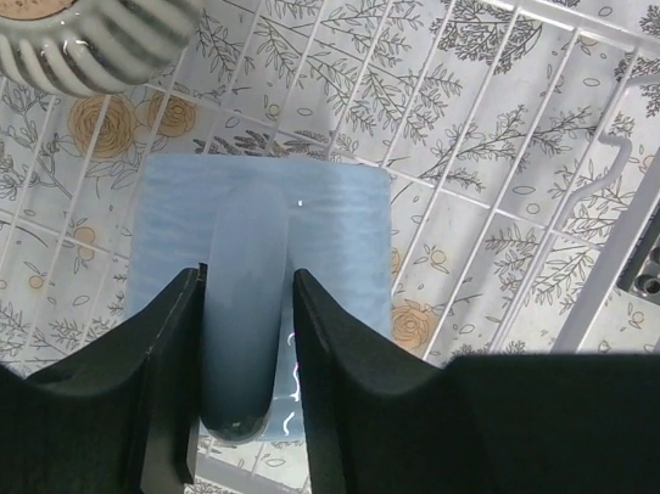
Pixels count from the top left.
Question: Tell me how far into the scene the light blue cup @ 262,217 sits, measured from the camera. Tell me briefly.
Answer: Estimated at 11.9 centimeters.

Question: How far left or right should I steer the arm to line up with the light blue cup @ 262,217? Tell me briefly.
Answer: Maybe 0.4 centimeters to the right.

